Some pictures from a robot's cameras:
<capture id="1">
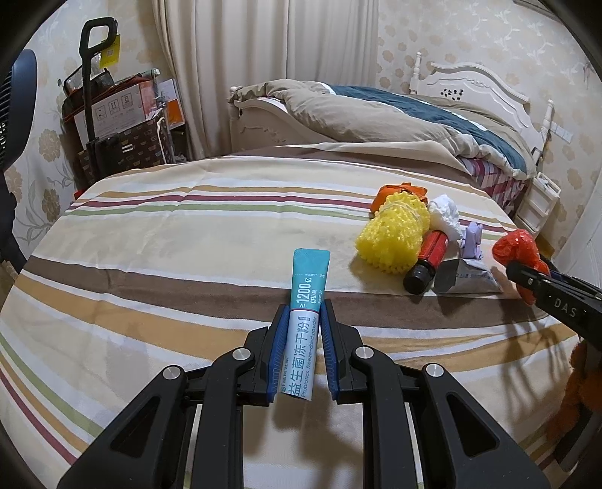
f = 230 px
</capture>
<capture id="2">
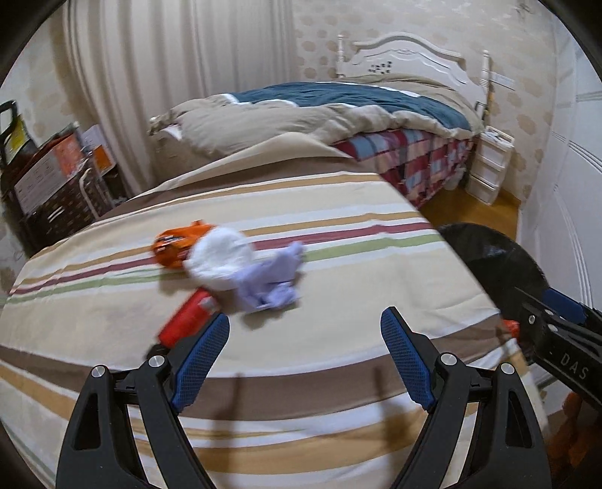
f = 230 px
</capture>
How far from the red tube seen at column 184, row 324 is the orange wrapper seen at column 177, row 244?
Roughly 6.8 cm.
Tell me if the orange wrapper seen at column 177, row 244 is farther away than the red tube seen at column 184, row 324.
Yes.
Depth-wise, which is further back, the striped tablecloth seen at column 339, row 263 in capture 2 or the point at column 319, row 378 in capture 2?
The striped tablecloth seen at column 339, row 263 in capture 2.
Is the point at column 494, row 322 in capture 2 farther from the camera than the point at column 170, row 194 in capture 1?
No.
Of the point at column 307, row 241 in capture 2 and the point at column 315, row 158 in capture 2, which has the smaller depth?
The point at column 307, row 241 in capture 2.
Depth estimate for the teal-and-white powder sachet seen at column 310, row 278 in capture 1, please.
Roughly 13.2 cm.
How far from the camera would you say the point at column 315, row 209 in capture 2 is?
Roughly 24.6 cm.
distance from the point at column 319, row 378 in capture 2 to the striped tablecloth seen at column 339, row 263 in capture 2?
Roughly 9.6 cm.
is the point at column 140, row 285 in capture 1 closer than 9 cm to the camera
No.
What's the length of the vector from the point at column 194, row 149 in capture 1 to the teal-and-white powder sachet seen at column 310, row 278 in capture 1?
Roughly 183.3 cm.
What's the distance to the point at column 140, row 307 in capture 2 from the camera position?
Roughly 16.4 cm.
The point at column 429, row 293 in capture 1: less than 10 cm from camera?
No.
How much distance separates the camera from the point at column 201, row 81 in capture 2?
Roughly 130.7 cm.
